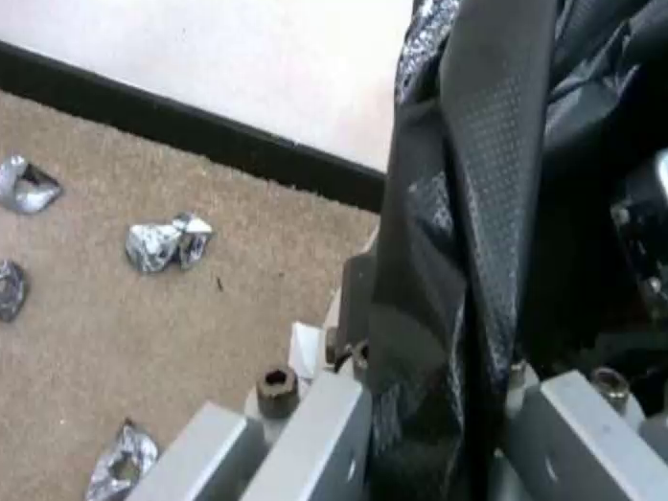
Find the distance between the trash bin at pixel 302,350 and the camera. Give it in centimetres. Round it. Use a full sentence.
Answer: The camera is separated from the trash bin at pixel 302,350 by 54 cm.
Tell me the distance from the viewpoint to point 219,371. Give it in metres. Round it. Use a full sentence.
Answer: The camera is separated from point 219,371 by 0.51 m.
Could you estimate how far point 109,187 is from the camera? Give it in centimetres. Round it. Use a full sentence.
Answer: Seen from the camera, point 109,187 lies at a depth of 58 cm.
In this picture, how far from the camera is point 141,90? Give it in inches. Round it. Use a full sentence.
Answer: The depth of point 141,90 is 23 in.
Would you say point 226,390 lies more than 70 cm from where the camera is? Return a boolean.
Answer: False
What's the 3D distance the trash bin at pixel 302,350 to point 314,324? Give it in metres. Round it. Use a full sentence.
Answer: The 3D distance between the trash bin at pixel 302,350 and point 314,324 comes to 0.03 m.
